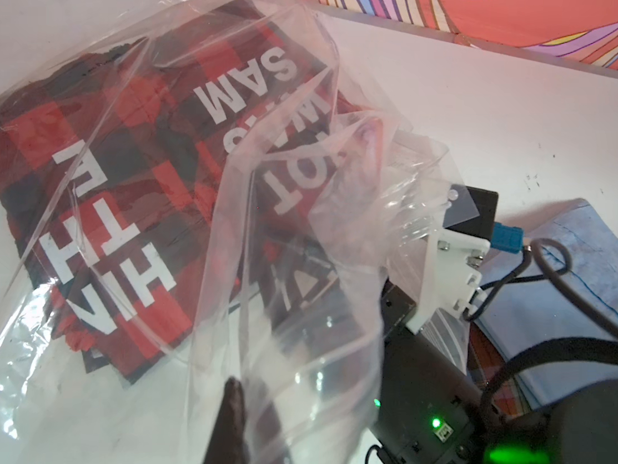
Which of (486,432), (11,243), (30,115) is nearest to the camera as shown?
(486,432)

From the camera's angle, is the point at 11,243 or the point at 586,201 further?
the point at 586,201

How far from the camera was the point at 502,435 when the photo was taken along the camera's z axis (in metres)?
0.184

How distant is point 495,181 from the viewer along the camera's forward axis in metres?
0.488

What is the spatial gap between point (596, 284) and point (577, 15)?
0.367 meters

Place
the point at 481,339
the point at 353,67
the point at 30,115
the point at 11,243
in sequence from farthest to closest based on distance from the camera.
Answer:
the point at 353,67
the point at 481,339
the point at 11,243
the point at 30,115

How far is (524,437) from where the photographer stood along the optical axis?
16.5 cm

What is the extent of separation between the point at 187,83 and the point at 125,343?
205mm

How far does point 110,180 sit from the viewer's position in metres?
0.251

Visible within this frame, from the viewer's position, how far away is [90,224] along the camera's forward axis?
23.9cm

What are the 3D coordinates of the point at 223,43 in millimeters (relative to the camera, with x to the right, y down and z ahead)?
(-85, -175, 343)

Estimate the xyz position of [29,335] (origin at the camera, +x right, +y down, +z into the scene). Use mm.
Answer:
(-221, 77, 267)

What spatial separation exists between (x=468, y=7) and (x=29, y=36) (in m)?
0.549

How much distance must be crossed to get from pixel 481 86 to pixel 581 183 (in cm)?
16.6

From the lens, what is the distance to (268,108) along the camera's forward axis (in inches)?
12.98

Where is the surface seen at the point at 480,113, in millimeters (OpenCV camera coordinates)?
(213, -145, 511)

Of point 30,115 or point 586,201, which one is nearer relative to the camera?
point 30,115

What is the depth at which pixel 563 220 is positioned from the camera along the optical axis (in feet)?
1.582

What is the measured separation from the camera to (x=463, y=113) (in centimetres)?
50.1

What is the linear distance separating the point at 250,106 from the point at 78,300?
20.4 cm

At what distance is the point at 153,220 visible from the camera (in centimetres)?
26.0

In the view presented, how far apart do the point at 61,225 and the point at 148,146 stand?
0.275 feet

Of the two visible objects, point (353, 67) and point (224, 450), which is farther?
point (353, 67)
